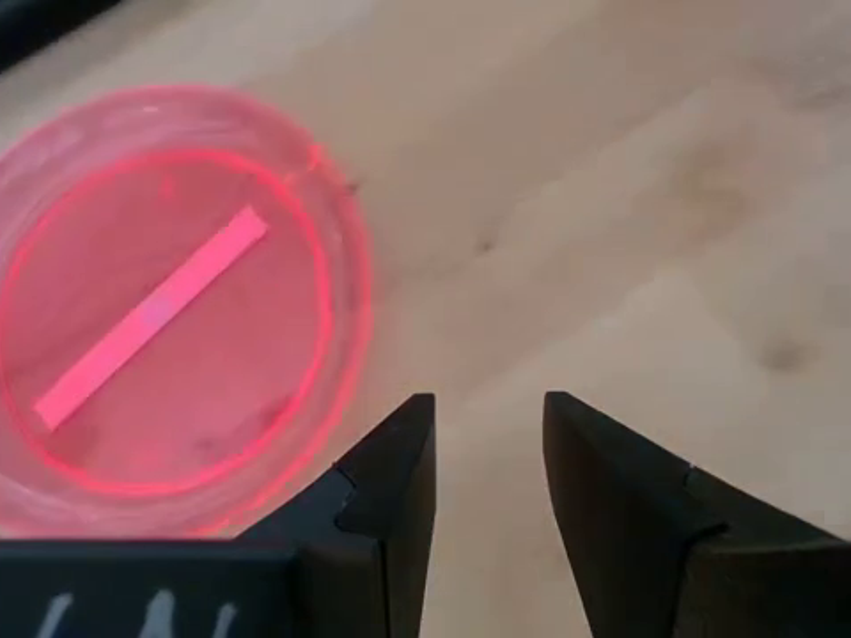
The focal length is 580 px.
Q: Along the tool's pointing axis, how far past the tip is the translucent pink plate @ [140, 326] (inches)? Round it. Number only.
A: 3
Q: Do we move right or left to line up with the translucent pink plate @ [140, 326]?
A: left
